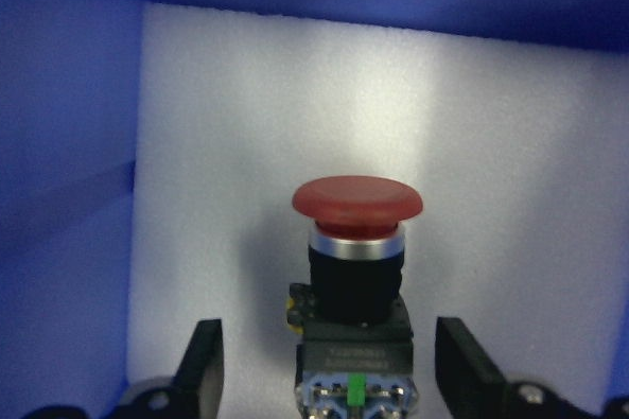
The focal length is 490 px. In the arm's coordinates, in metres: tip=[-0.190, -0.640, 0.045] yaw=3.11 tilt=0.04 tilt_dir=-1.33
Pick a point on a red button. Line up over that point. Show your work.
Red button: pixel (355, 227)
Going straight down, the gripper lands at: (327, 342)
Offset right in the picture ≈ 0.008 m
Offset up in the picture ≈ 0.040 m
Picture right, in the arm's axes = (cos(yaw), sin(yaw)) = (cos(3.11), sin(3.11)) = (-1.000, 0.032)
Picture up, in the arm's axes = (-sin(yaw), cos(yaw)) = (-0.032, -1.000)
Move = offset right · picture right + offset up · picture up = 0.008 · (-1.000, 0.032) + 0.040 · (-0.032, -1.000) = (-0.009, -0.040) m
New position = tip + move = (-0.190, -0.640) + (-0.009, -0.040) = (-0.199, -0.680) m
Length of the move = √((-0.009)² + (-0.040)²) = 0.041 m
Lined up before the move (within 0.02 m)? 0.041 ≥ 0.02, so no
